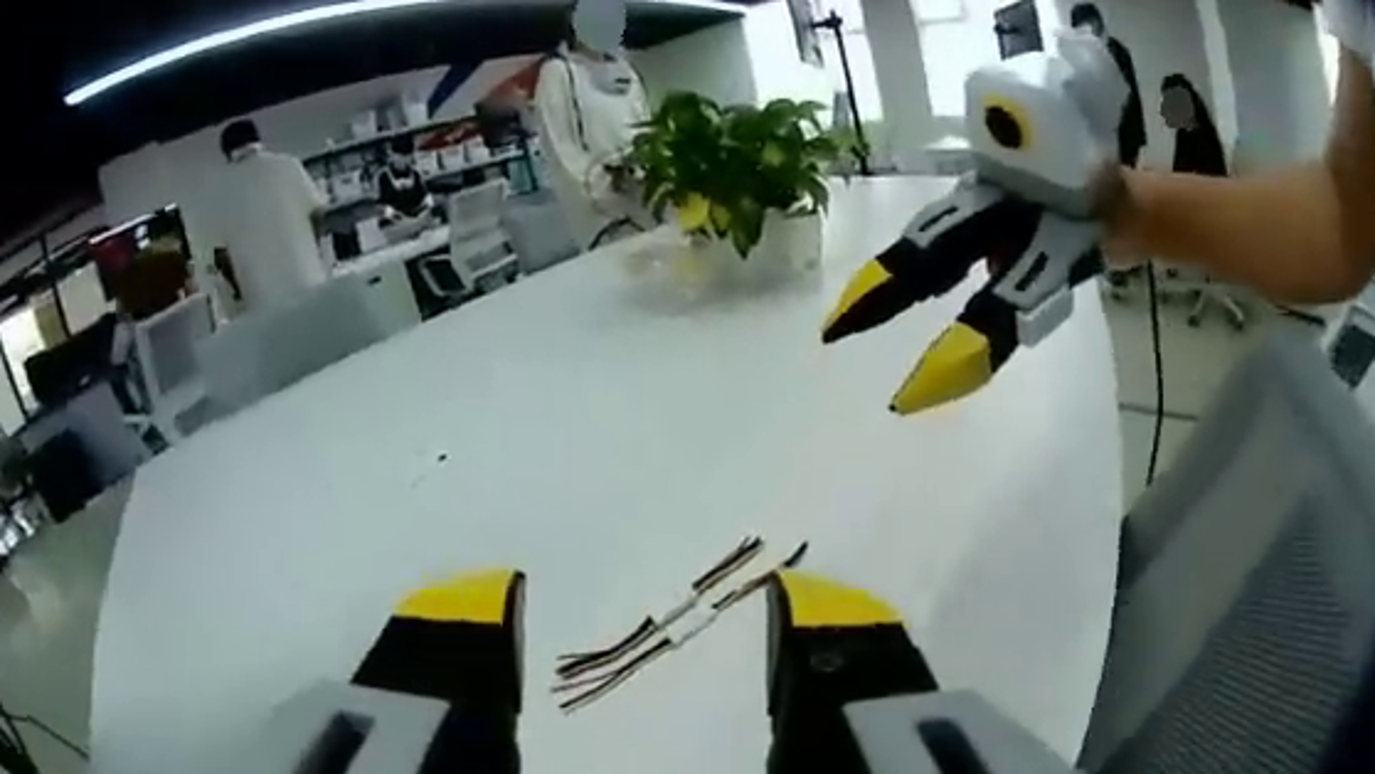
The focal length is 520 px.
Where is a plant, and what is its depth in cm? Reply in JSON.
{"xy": [715, 163], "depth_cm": 72.9}
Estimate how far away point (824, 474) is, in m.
0.379
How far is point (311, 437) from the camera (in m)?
0.624
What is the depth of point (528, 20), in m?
5.050
